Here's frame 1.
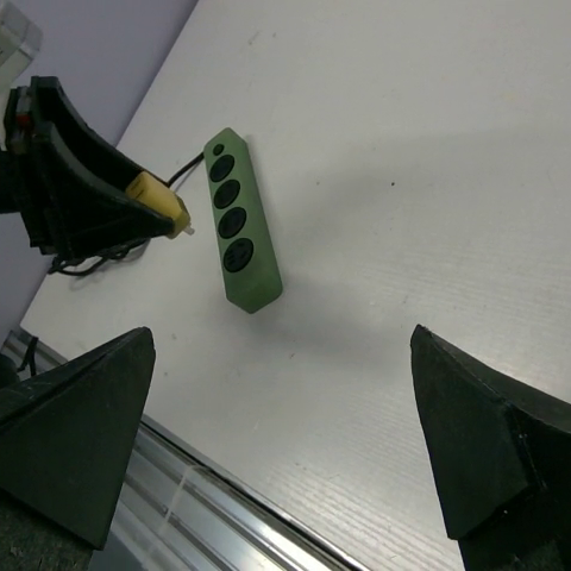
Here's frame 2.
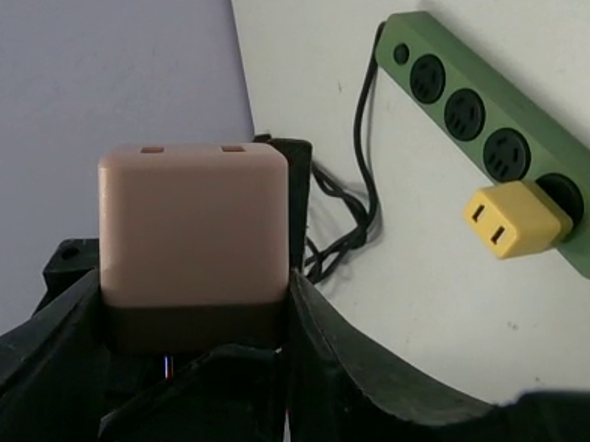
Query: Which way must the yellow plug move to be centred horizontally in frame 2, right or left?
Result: left
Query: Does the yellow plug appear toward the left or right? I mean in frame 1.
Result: left
